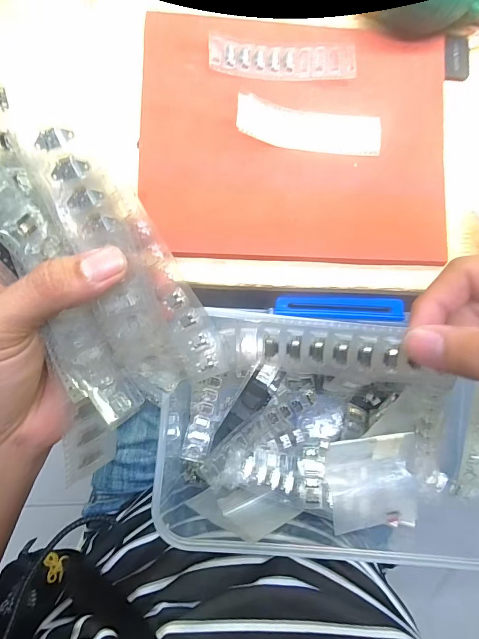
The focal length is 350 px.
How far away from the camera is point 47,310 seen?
0.147 metres

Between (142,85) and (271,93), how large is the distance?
10.1 centimetres

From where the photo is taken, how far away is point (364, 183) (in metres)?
0.282

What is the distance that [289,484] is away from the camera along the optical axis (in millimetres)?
283

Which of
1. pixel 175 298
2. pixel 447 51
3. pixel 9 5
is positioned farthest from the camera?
pixel 447 51

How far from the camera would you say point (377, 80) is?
0.286 metres

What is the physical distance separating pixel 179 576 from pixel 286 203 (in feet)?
0.925

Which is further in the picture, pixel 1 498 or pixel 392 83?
pixel 392 83

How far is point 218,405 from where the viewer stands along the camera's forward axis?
1.008 ft

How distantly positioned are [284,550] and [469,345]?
19.5 centimetres

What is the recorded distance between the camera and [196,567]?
9.73 inches

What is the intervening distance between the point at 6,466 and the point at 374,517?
0.831 ft

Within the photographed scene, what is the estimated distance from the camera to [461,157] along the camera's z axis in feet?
0.960

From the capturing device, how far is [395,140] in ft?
0.929

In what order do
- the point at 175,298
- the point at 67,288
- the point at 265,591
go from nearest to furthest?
the point at 67,288 < the point at 175,298 < the point at 265,591

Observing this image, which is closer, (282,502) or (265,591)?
(265,591)

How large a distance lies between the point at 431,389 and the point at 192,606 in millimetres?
239

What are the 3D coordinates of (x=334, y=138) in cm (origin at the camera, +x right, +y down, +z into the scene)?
(7.5, -14.4, 27.8)

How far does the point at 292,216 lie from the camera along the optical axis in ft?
0.902

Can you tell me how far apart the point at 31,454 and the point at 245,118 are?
257 mm

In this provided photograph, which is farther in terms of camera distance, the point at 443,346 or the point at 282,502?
the point at 282,502

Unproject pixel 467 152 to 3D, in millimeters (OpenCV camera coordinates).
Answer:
(192, -141, 295)

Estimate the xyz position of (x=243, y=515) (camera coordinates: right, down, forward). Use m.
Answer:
(0.003, 0.148, 0.265)
